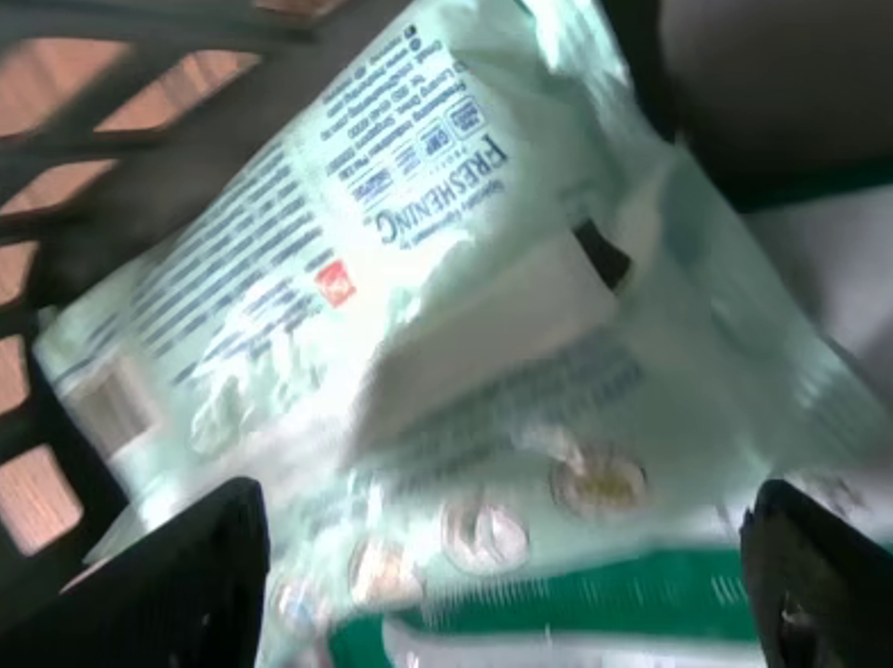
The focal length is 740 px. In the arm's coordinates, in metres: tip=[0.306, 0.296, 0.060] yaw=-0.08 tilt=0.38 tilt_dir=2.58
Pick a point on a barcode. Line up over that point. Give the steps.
Barcode: at (112, 410)
Spot straight below the gripper: (497, 510)
Error right in the image ~ -0.070 m
Error up in the image ~ -0.001 m
Image right, in the arm's axes = (cos(yaw), sin(yaw)) = (cos(-0.08), sin(-0.08)) = (0.997, -0.080)
Image up, in the arm's axes = (-sin(yaw), cos(yaw)) = (0.080, 0.997)
Move = error right * image right + error up * image up = -0.070 * (0.997, -0.080) + (-0.001) * (0.080, 0.997) = (-0.070, 0.005) m
New position = tip + move = (0.306, 0.296) + (-0.070, 0.005) = (0.236, 0.301) m
Length of the move = sqrt((-0.070)**2 + 0.005**2) = 0.070 m
Lined up already (within 0.02 m)? 0.070 >= 0.02, so no
